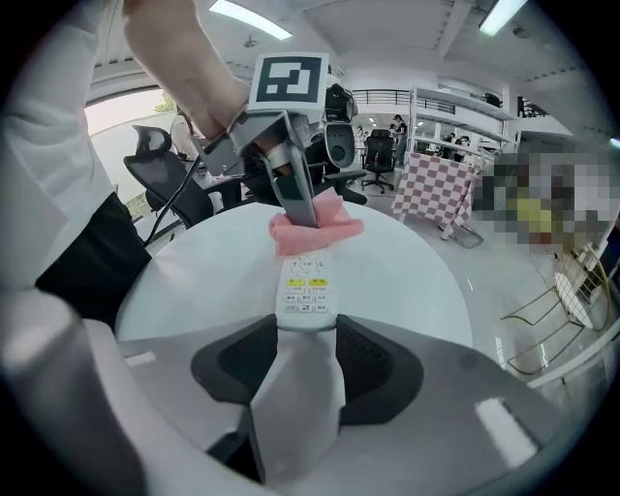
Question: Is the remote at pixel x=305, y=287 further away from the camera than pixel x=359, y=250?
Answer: no

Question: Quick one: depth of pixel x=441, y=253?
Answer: 102.9 cm, roughly.

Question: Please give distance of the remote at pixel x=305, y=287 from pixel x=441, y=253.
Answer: About 148.6 cm.

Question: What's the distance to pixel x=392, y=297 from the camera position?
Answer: Approximately 14.5 cm.

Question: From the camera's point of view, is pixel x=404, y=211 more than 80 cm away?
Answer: yes

